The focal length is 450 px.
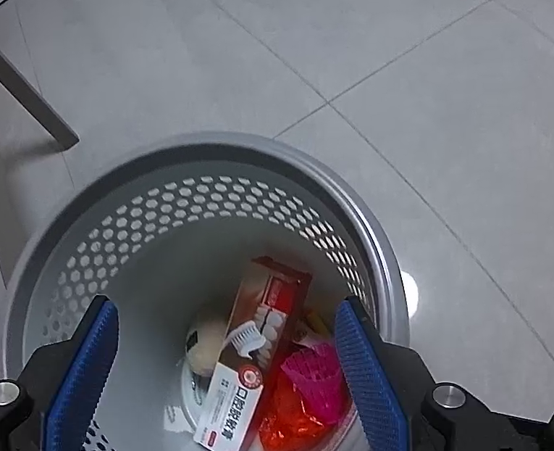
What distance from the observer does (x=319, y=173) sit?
0.26m

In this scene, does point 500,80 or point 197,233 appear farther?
point 500,80

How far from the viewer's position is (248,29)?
138.1 cm

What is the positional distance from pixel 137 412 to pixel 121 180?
21.6 centimetres

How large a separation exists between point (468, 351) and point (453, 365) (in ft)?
0.14

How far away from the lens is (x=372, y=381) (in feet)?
0.30

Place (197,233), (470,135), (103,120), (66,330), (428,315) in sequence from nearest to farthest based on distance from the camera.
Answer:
(66,330) < (197,233) < (428,315) < (470,135) < (103,120)

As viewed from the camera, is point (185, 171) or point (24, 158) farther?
point (24, 158)

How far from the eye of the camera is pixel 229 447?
15.66 inches

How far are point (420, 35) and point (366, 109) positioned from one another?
0.35 m

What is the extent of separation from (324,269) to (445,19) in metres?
1.22

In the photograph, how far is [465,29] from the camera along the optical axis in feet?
3.94

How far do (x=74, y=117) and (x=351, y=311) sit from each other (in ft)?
4.94

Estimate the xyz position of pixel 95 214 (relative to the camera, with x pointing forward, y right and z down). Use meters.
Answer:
(0.312, -0.134, -0.008)

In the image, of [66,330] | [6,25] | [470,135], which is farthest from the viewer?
[6,25]

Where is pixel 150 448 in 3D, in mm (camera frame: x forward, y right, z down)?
(342, -104, 195)

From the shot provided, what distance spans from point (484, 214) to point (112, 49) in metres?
1.38

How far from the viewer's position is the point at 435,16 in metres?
1.25

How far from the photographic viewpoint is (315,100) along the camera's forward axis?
3.910ft

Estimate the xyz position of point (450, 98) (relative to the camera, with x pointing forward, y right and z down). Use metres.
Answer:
(1.108, 0.475, -0.335)

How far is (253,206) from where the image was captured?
338mm

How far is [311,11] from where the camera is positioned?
53.58 inches
